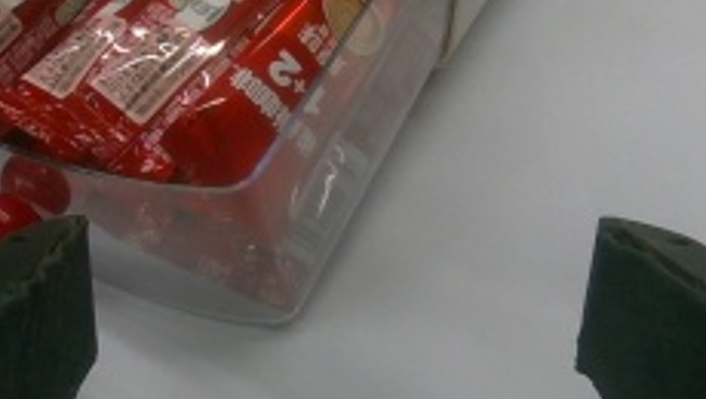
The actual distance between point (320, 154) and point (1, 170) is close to 2.6 inches.
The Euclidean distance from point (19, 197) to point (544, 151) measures 5.8 inches.
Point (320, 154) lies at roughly 5.5 inches from the camera.
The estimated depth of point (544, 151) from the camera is 8.2 inches.
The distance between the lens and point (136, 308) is 6.5 inches.
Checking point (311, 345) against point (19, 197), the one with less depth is point (19, 197).
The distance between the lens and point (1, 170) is 5.0 inches.
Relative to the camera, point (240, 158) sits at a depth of 4.9 inches.
